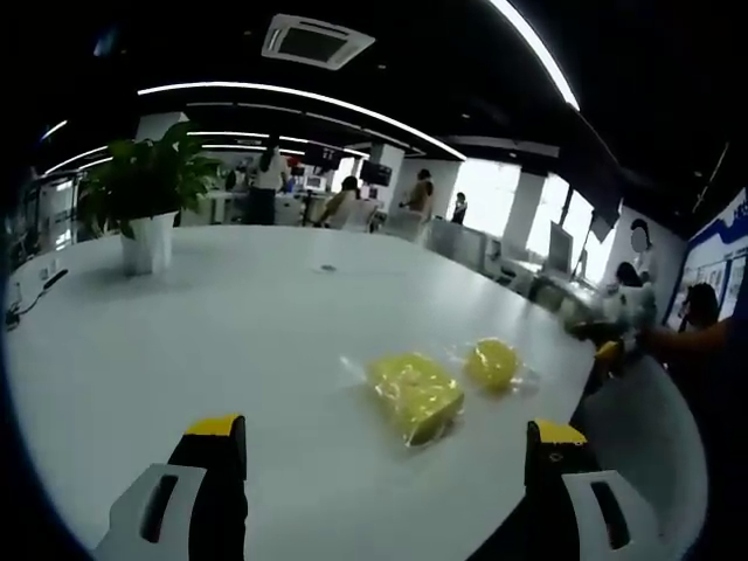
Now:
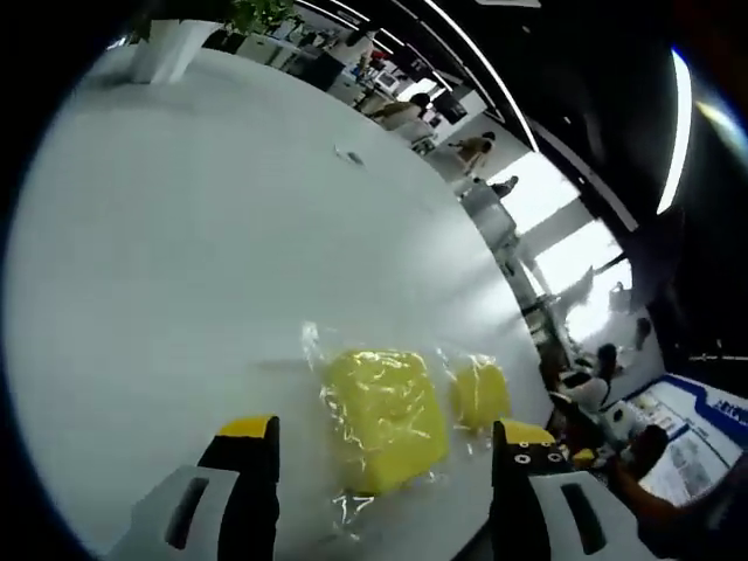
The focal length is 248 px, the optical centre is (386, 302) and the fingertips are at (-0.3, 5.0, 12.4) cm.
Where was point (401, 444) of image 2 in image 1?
[425, 395]
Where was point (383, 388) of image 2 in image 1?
[401, 372]
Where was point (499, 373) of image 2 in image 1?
[503, 345]
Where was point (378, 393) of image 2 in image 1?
[400, 374]
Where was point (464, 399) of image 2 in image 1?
[477, 371]
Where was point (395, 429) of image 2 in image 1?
[418, 389]
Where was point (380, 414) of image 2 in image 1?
[405, 384]
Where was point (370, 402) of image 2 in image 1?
[396, 380]
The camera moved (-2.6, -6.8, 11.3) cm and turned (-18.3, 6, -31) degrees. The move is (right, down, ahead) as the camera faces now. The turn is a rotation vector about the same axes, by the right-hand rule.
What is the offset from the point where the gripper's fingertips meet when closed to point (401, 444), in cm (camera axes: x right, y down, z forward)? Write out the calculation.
Same point in image 1: (425, 395)
Lens distortion: too large to triangulate
Estimated depth ≈ 13.2 cm
Right of the camera ≈ 0.9 cm
Down from the camera ≈ 8.6 cm
From the fingertips = (right, down, depth) - fingertips = (0.9, 8.6, 13.2) - (-0.3, 5.0, 12.4) = (1.2, 3.6, 0.8) cm
Would closing now pinch that exact spot? no
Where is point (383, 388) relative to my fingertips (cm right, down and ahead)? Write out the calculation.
Same point in image 1: (401, 372)
Lens distortion: small
Corrected for the turn = (401, 372) rotated by (18.3, -6, 31) degrees = (360, 286)
Parallax in y = 286 - 388 = -102 px
Pixels from centre = 286 - 302 = -16 px
Depth = (focal length · move down - pixels from centre · move ahead) / parallax = (248 · (-6.8) - (-16) · 11.3) / (-102) = (-1686.4 - (-180.8)) / (-102) = -1505.6 / (-102) = 14.8 cm
Right of the camera ≈ -0.2 cm
Down from the camera ≈ 5.3 cm
From the fingertips = (right, down, depth) - fingertips = (-0.2, 5.3, 14.8) - (-0.3, 5.0, 12.4) = (0.1, 0.3, 2.4) cm
Would closing now pinch that exact spot? no
